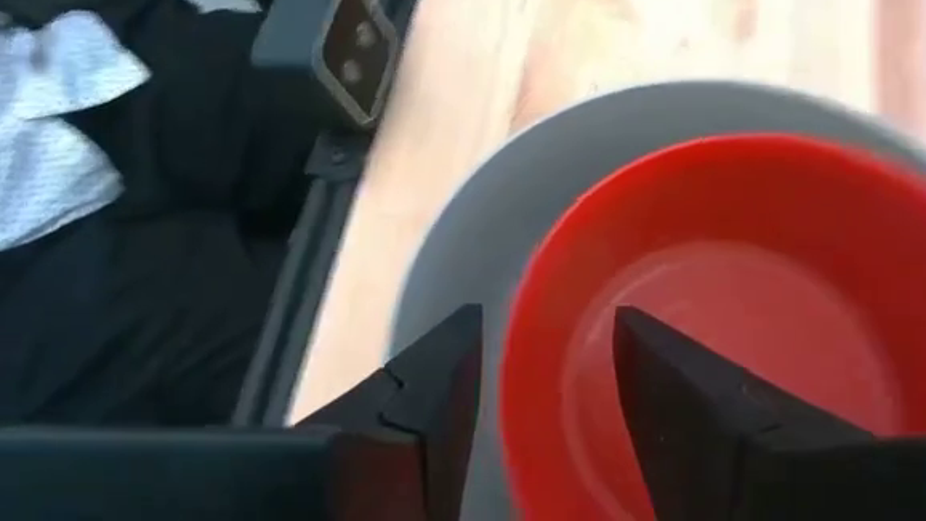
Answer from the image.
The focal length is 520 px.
[request] OK, so which way does the bowls near (721, 329) need to be slid to line up with the gripper, left or right in this view?
[reply] left
[request] Which side of the image would the slightly larger pale grey bowl near (479, 218) move toward on its way to the red bowl near (769, 297), the left or the right?
[reply] right
[request] To drag the red bowl near (769, 297) across to the slightly larger pale grey bowl near (479, 218), does it go up or down in the image?
[reply] up
[request] Will moving the gripper forward by 0.5 in overshoot the bowls near (721, 329) at the fingertips? (Y/N)
[reply] N
[request] Considering only the image's vertical axis, to reach the bowls near (721, 329), which way does the slightly larger pale grey bowl near (479, 218) need to move?
[reply] down
